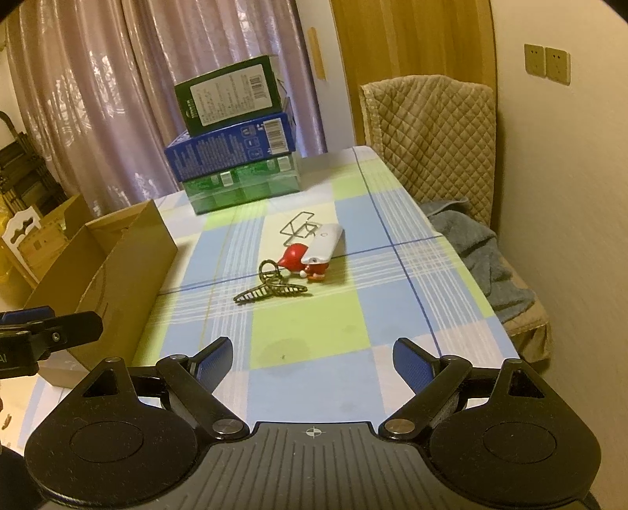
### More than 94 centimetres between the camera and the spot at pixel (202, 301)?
No.

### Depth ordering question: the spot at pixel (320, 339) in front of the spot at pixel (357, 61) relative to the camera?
Yes.

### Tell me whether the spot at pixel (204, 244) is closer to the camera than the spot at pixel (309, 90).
Yes.

